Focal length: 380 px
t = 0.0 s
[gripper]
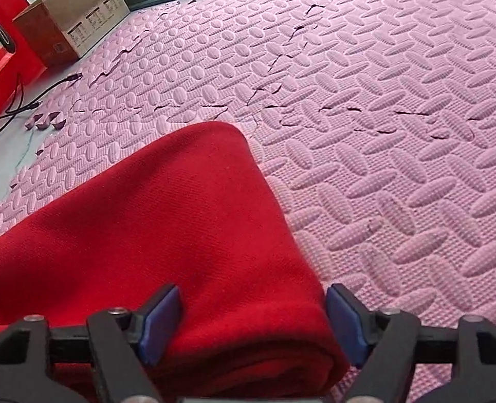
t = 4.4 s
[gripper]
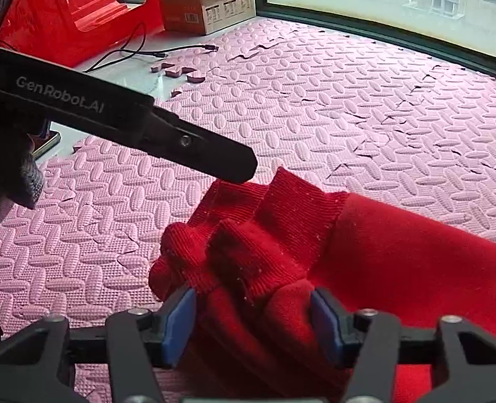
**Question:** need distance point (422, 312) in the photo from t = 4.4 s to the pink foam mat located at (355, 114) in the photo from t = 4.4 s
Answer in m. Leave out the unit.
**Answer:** 0.32

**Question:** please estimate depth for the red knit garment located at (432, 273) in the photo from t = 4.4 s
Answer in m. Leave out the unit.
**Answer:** 0.18

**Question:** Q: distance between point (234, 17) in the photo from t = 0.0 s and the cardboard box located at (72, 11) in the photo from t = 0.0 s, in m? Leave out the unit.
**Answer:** 0.37

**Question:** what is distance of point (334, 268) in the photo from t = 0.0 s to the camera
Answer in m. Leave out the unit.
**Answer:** 0.20

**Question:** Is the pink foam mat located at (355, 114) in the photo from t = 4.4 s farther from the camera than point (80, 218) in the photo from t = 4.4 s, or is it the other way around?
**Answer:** pink foam mat located at (355, 114) in the photo from t = 4.4 s

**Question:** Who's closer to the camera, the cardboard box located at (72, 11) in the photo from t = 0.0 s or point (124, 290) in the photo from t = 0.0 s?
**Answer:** point (124, 290) in the photo from t = 0.0 s

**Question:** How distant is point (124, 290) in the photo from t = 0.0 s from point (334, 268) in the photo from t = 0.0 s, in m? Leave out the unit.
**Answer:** 0.11

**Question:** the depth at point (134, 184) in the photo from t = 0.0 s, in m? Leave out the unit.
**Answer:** 0.21

